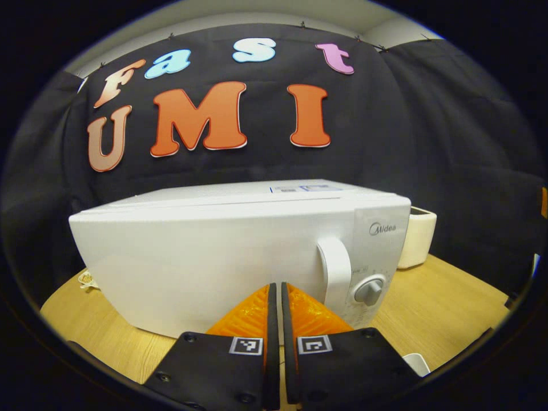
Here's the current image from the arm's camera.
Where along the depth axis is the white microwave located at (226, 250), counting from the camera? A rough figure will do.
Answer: 5 inches
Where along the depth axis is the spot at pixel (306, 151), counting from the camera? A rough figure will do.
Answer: 25 inches
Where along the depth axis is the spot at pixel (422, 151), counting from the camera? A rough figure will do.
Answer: 24 inches
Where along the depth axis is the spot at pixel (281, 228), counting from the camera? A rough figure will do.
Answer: 5 inches
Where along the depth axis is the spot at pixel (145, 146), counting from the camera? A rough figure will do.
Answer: 22 inches
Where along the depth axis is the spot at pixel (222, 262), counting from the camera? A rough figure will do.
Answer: 6 inches
